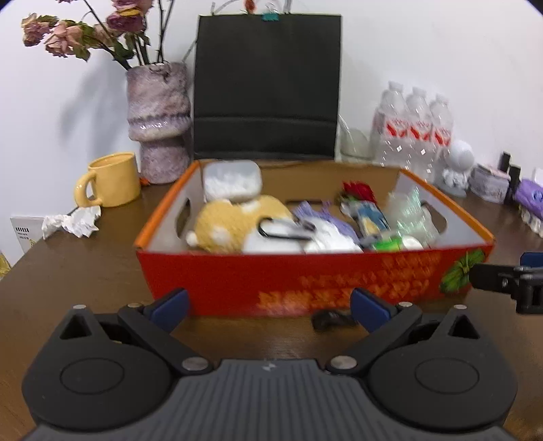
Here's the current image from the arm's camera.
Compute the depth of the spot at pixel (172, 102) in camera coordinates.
The depth is 0.398 metres.
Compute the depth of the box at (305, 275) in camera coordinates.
The depth is 0.176 metres.
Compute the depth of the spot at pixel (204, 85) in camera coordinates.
The depth is 0.379 metres.
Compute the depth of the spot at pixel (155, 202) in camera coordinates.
The depth is 0.402 metres.
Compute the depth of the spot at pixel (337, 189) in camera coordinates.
The depth is 0.387 metres.
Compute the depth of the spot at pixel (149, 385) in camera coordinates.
The depth is 0.047 metres.
